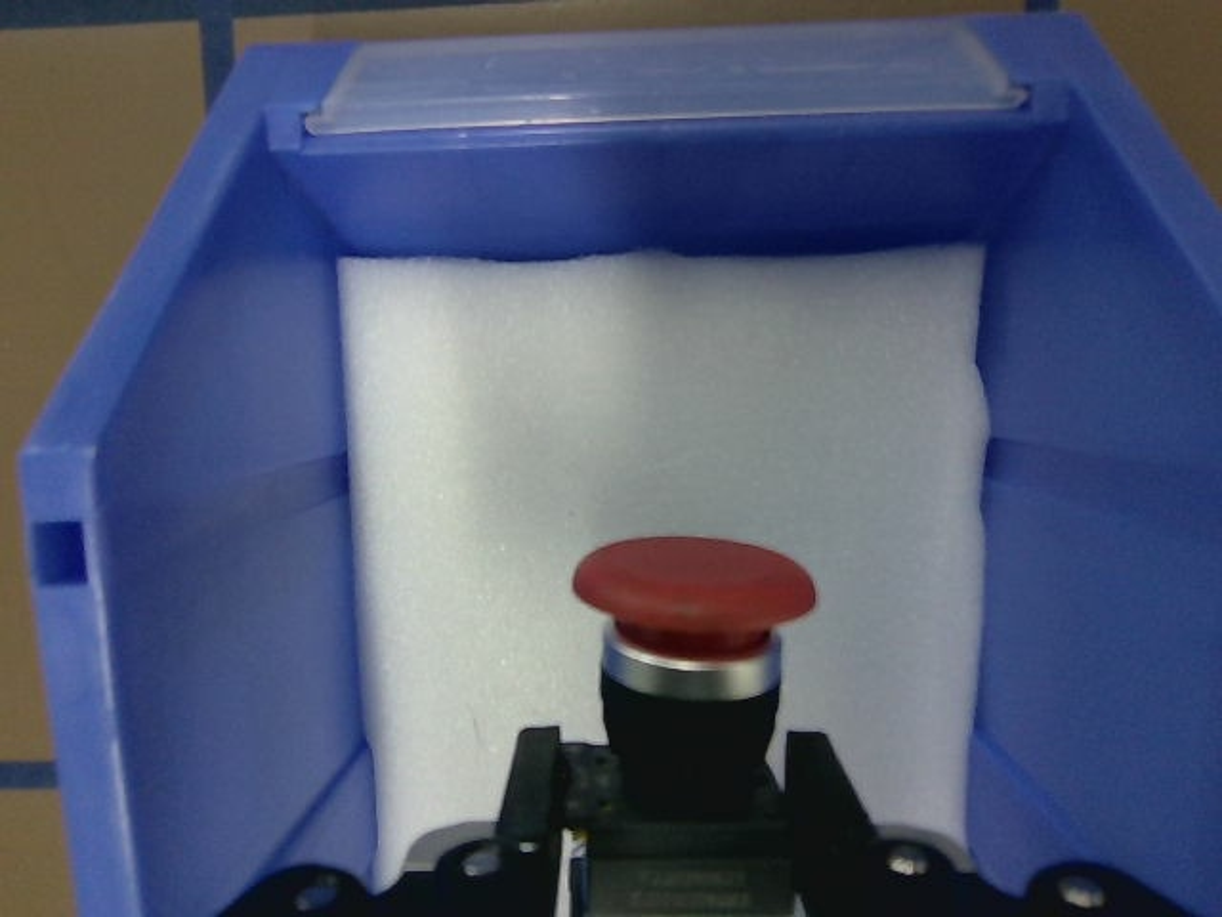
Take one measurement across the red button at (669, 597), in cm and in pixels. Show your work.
True size: about 3.6 cm
Endpoints: (581, 597), (814, 597)
Size in the image = 814 - 581 = 233 px
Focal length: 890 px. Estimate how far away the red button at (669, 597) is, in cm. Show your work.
Depth = focal length * true size / size in the image = 890 * 3.6 / 233 = 13.8 cm
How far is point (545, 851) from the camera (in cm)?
11.6
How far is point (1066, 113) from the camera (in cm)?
19.0
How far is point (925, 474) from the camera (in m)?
0.238
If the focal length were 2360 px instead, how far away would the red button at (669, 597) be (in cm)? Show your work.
Depth = focal length * true size / size in the image = 2360 * 3.6 / 233 = 36.5 cm
